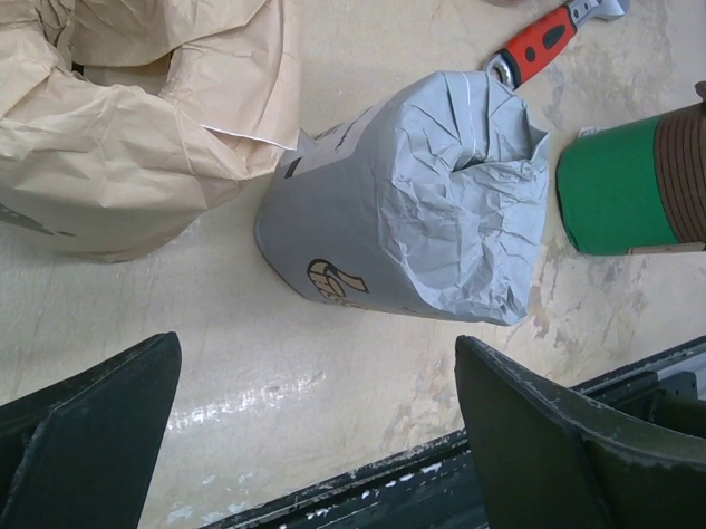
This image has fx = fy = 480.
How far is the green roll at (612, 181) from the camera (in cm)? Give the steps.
Real size ≈ 10.8 cm
Endpoints: (605, 130), (623, 254)
Apparent size = √((623 - 605)² + (254 - 130)²) = 125 px
Depth = focal length × real size / apparent size = 480 × 10.8 / 125 = 41.5 cm
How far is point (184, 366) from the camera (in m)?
0.25
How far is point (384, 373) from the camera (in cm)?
32.0
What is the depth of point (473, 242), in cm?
18.8
